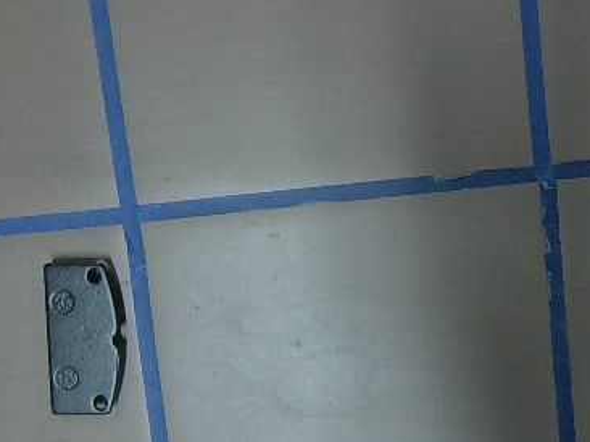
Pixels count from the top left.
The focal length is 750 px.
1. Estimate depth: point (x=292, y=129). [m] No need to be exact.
About 0.43 metres from the camera.
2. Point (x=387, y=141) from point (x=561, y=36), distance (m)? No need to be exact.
About 0.11 metres apart.
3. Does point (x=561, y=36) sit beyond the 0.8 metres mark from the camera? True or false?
False.
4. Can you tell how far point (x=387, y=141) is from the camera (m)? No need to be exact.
That's 0.42 metres.
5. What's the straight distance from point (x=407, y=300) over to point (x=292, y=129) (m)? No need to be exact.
The distance is about 0.12 metres.
